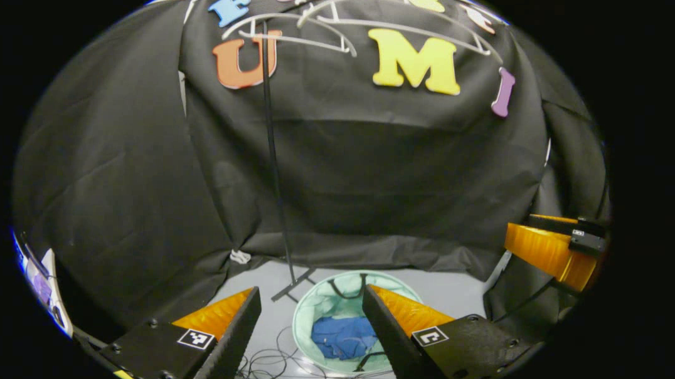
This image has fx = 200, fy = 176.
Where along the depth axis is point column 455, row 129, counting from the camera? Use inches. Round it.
Approximately 25 in
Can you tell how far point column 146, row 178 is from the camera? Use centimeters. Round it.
Approximately 49 cm
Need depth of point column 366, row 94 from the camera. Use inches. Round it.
Approximately 24 in
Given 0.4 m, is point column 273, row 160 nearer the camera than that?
No
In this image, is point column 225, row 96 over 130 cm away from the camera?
No
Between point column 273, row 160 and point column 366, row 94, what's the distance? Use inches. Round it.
Approximately 16 in
